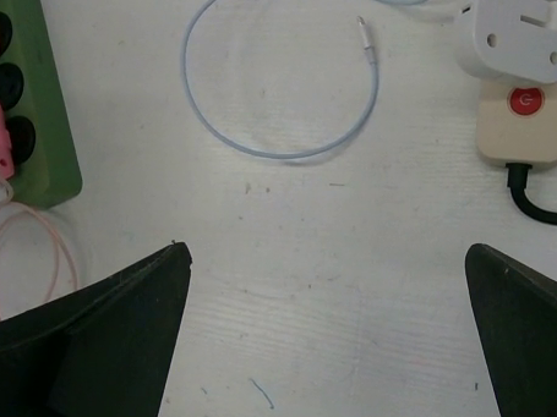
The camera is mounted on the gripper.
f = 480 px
**Tell me whether the spot at pixel (113,253) is closer to the camera than the spot at pixel (336,343).**
no

**Work out whether the spot at pixel (251,107) or the spot at pixel (78,105) is the more distant one. Answer in a sentence.**
The farther one is the spot at pixel (78,105).

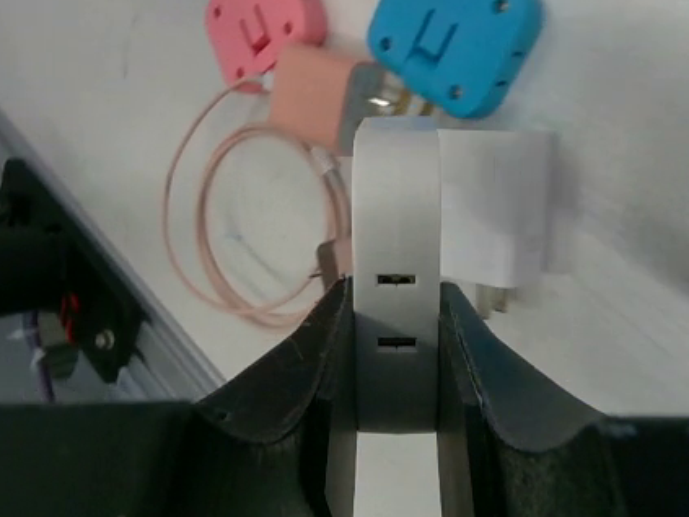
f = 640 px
**Tell me whether the spot at pixel (349,33) is closer to the camera than the spot at pixel (667,144).**
no

**Work out whether the spot at pixel (113,338) or the spot at pixel (171,26) is the more distant one. Answer in a sentence.**
The farther one is the spot at pixel (113,338).

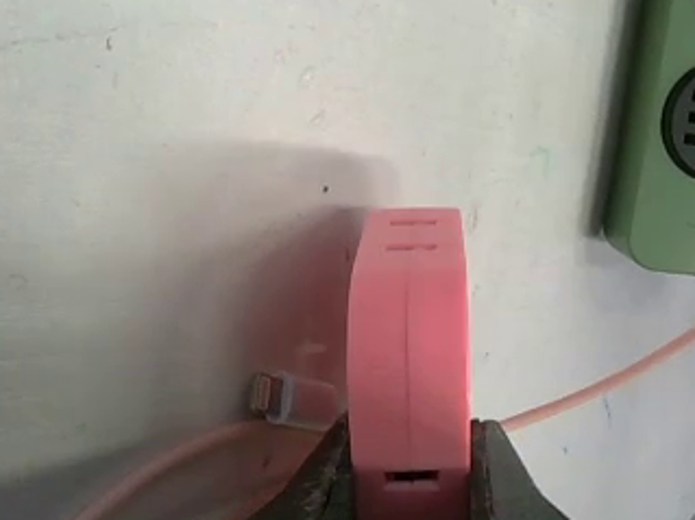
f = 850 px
**Work out whether the spot at pixel (9,240) or the spot at pixel (218,129) is the more distant one. Answer in a sentence.**
The farther one is the spot at pixel (218,129).

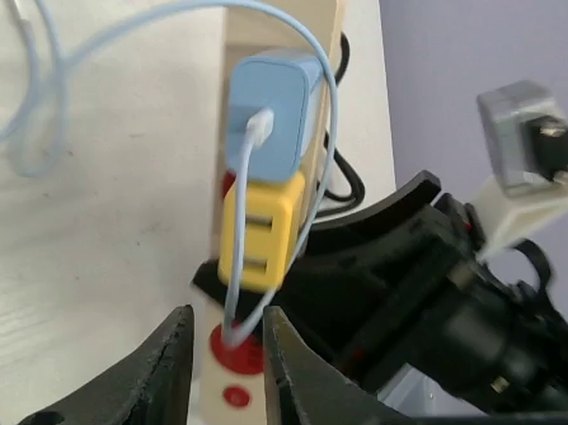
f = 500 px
**Work out whether the spot at pixel (19,367) or the spot at pixel (470,64) is the more distant one. Answer in a sentence.**
The farther one is the spot at pixel (470,64).

